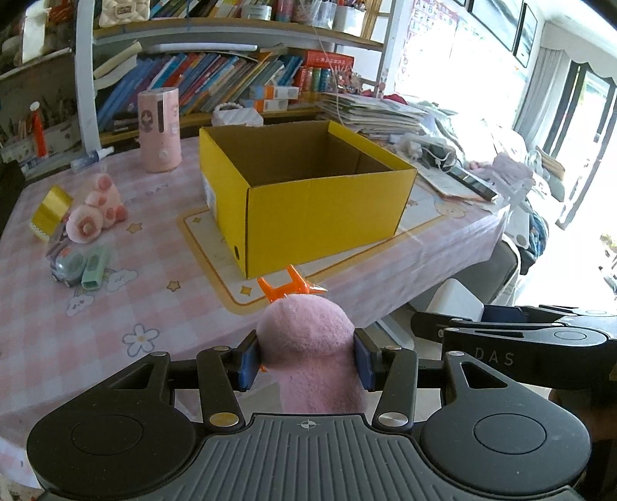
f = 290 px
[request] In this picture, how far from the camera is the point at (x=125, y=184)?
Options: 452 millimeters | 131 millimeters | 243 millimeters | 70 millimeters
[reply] 452 millimeters
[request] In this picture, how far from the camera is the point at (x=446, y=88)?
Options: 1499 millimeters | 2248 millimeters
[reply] 1499 millimeters
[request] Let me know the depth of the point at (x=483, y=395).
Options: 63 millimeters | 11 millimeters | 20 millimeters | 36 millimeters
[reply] 63 millimeters
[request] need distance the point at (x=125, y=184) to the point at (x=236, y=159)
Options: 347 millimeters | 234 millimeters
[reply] 234 millimeters
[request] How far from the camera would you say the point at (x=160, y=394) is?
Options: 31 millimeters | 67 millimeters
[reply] 67 millimeters
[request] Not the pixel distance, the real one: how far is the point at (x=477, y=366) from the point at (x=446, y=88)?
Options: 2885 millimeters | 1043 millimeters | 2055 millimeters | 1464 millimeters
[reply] 2055 millimeters
